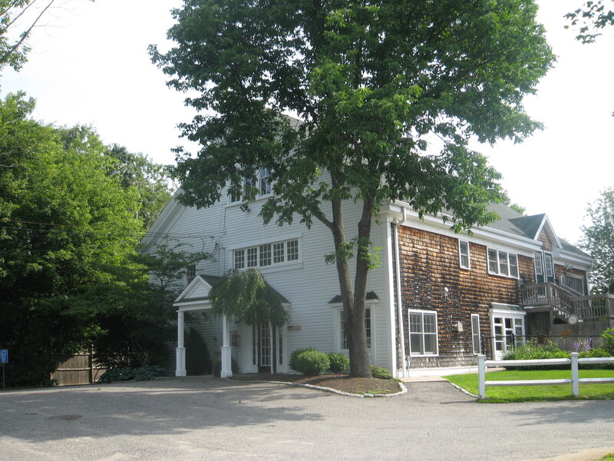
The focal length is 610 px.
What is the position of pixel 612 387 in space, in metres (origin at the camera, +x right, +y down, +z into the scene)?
(7.71, 3.97, 15.37)

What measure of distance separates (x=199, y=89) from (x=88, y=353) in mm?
16857

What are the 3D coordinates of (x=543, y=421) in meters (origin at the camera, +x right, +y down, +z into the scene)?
(4.37, 3.52, 11.23)

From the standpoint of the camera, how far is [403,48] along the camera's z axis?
53.7ft

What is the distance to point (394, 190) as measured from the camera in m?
17.3

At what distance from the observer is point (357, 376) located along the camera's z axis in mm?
17766

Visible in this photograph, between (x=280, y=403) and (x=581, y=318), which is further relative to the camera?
(x=581, y=318)

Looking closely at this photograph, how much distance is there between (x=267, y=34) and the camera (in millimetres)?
18266

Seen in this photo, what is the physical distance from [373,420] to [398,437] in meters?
2.09

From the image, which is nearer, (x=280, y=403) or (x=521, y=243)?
(x=280, y=403)

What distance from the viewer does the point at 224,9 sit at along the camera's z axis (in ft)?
59.4

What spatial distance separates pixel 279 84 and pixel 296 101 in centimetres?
75

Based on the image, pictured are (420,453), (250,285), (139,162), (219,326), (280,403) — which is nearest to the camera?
(420,453)

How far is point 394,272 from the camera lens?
20.8m

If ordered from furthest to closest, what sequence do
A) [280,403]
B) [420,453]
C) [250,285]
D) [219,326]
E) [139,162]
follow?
1. [139,162]
2. [219,326]
3. [250,285]
4. [280,403]
5. [420,453]

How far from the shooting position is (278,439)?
395 inches

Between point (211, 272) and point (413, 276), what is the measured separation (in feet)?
30.2

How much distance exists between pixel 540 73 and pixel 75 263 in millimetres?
19364

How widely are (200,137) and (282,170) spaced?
2704mm

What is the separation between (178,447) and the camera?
9188 mm

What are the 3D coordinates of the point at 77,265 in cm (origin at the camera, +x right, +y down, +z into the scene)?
(-970, 148, 2575)

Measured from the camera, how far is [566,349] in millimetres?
23875

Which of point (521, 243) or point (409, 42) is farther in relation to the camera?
point (521, 243)
